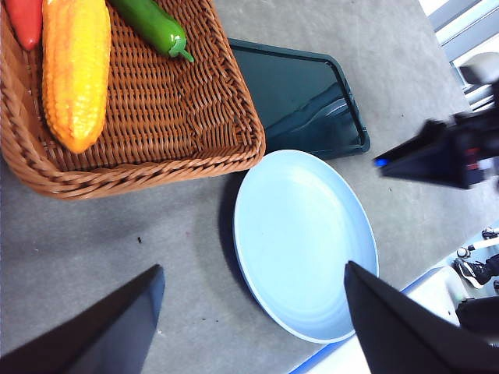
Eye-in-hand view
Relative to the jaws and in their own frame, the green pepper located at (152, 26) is 9.3 centimeters to the left, 9.4 centimeters up and 24.5 centimeters forward.
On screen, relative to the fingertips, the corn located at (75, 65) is higher.
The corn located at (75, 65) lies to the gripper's left.
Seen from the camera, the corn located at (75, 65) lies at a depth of 24.2 centimeters.
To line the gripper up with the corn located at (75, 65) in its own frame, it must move 6.4 centimeters up.
